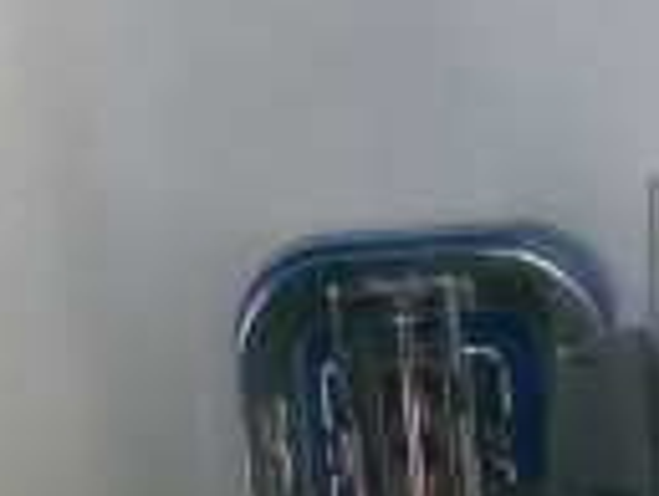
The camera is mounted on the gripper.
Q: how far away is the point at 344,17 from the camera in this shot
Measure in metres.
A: The depth is 0.179 m.
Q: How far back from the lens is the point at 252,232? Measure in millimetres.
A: It's 180 mm away.
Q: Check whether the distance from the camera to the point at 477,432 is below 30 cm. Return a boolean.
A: true
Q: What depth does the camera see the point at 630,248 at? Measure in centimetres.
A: 16.8 cm from the camera.
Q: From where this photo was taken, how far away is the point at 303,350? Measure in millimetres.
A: The point at 303,350 sits about 160 mm away.
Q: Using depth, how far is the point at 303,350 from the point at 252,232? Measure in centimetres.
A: Roughly 2.7 cm.
